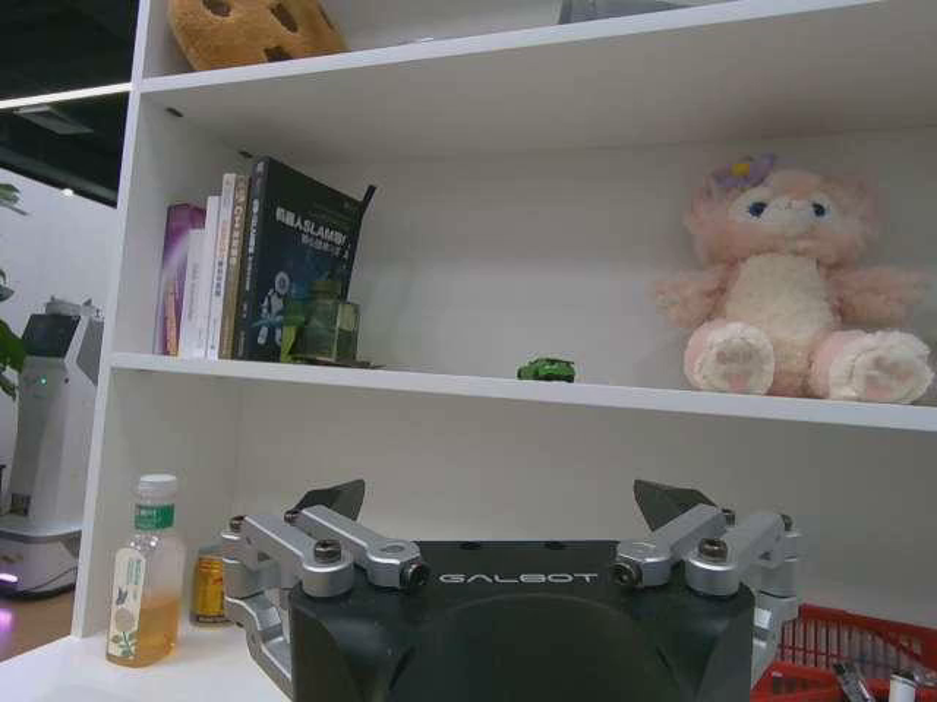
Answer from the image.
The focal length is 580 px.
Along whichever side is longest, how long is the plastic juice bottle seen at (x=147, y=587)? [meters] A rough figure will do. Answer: about 0.21 meters
